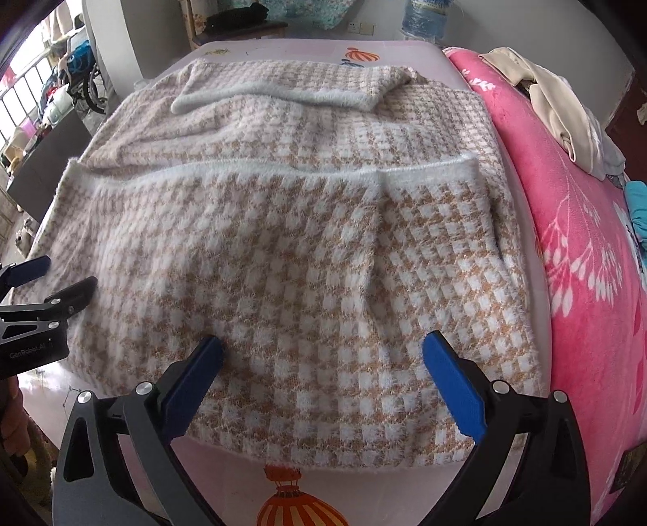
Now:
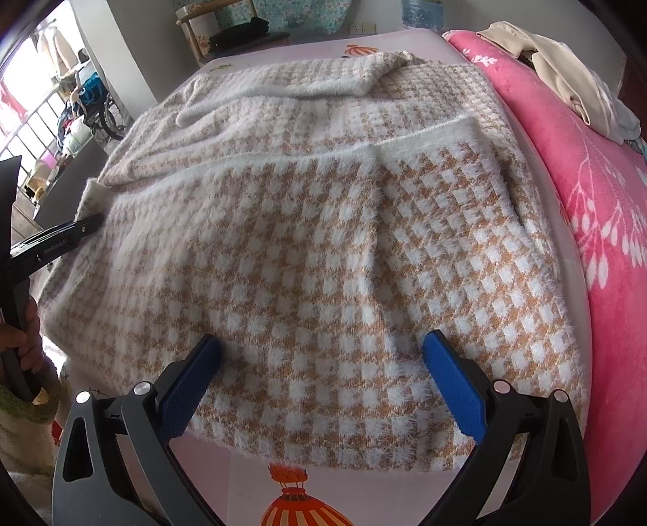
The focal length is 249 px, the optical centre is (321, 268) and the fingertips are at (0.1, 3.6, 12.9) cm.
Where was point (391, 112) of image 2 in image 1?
[396, 136]
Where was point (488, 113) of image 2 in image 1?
[483, 146]
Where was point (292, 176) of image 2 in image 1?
[299, 191]
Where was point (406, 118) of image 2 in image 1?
[410, 145]
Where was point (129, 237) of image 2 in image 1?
[118, 231]
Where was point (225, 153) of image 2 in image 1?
[229, 155]
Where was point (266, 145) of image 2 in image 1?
[272, 153]
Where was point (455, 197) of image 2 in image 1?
[446, 228]
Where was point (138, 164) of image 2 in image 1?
[129, 151]
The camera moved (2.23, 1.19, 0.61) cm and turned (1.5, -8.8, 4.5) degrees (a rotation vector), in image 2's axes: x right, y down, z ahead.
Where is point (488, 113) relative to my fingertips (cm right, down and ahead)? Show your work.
Match in image 1: (483, 146)
Lens distortion: too large to triangulate
Depth ≈ 14.6 cm
Right of the camera ≈ 14.4 cm
Down from the camera ≈ -13.3 cm
From the fingertips = (right, down, depth) − fingertips = (14.4, -13.3, 14.6) − (0.1, 3.6, 12.9) = (14.3, -16.9, 1.7) cm
Between the fingers? no
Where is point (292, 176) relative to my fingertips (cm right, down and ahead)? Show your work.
Match in image 1: (299, 191)
Lens distortion: small
With the camera's turn undone = (299, 191) rotated by (-1.5, 8.8, -4.5) degrees = (332, 199)
Disparity in x = 332 − 292 = 40 px
Pixels from centre = 332 − 321 = 11 px
Depth = (focal length × move right − pixels from centre × move ahead) / disparity = (249 × 2.23 − 11 × 0.61) / 40 = (555.27 − 6.71) / 40 = 548.56 / 40 = 13.7 cm
Right of the camera ≈ -1.6 cm
Down from the camera ≈ -5.3 cm
From the fingertips = (right, down, depth) − fingertips = (-1.6, -5.3, 13.7) − (0.1, 3.6, 12.9) = (-1.7, -8.9, 0.8) cm
Between the fingers? no
